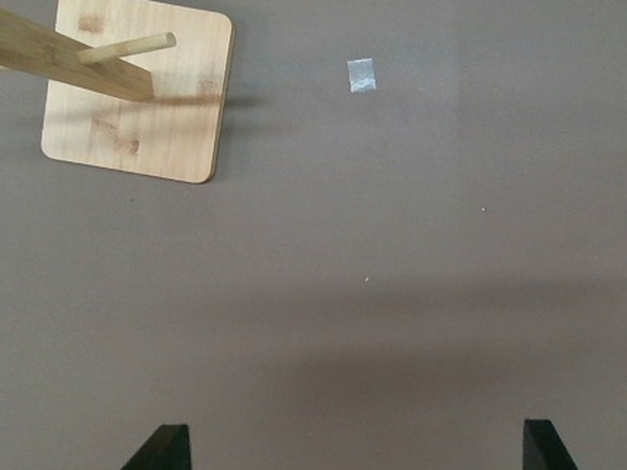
In the wrist-mounted camera's frame, is an up or a down shift needed to point at the small pale scrap at pixel x=361, y=76?

up

Depth of the small pale scrap at pixel x=361, y=76 from the viewer in mm? Digits only.

532

